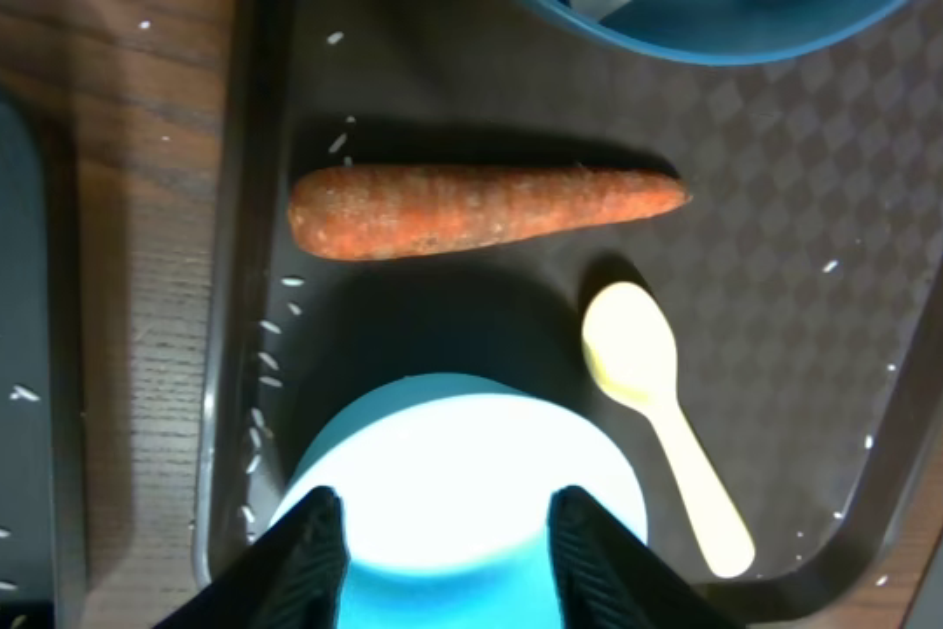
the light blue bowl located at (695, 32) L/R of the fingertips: right
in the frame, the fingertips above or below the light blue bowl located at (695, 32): below
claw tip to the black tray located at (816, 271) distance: 20 cm
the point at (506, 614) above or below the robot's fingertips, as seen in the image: below
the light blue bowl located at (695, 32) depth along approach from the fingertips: 10 cm
